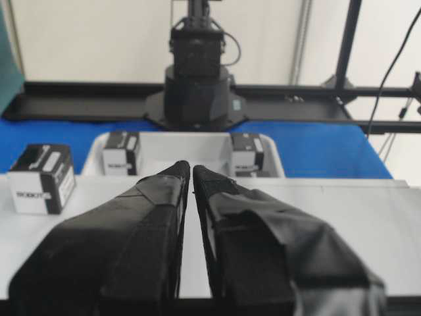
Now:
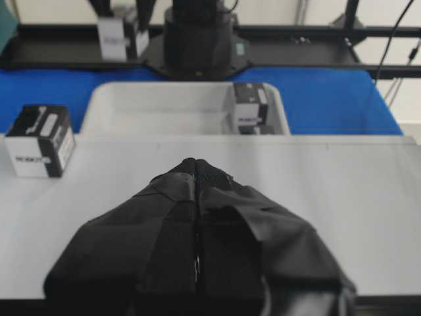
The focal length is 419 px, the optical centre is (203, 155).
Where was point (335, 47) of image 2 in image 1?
[328, 105]
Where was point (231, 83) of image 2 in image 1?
[228, 134]
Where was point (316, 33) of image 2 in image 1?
[309, 92]
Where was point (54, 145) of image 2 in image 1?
[55, 181]
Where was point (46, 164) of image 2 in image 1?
[46, 200]
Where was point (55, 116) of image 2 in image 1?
[58, 153]
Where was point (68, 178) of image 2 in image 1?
[66, 216]
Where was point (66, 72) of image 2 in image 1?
[69, 124]
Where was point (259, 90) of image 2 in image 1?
[255, 139]
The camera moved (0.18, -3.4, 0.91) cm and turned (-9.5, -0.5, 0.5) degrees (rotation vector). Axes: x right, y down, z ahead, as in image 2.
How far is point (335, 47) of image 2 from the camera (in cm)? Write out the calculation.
Match in image 1: (328, 105)
Lens distortion: small
Corrected for the turn = (328, 105) rotated by (9.5, 0.5, -0.5) degrees = (336, 31)
Parallax in y = 31 - 47 = -16 px
Pixels from centre = 31 - 155 = -124 px
Depth = (focal length * move down - pixels from centre * move ahead) / parallax = (419 * (-3.4) - (-124) * 0.91) / (-16) = (-1424.6 - (-112.84)) / (-16) = -1311.76 / (-16) = 82.0 cm
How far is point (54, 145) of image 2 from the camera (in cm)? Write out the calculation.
Match in image 1: (55, 181)
Lens distortion: small
Corrected for the turn = (55, 181) rotated by (9.5, 0.5, -0.5) degrees = (59, 113)
Parallax in y = 113 - 145 = -32 px
Pixels from centre = 113 - 155 = -42 px
Depth = (focal length * move down - pixels from centre * move ahead) / parallax = (419 * (-3.4) - (-42) * 0.91) / (-32) = (-1424.6 - (-38.22)) / (-32) = -1386.38 / (-32) = 43.3 cm
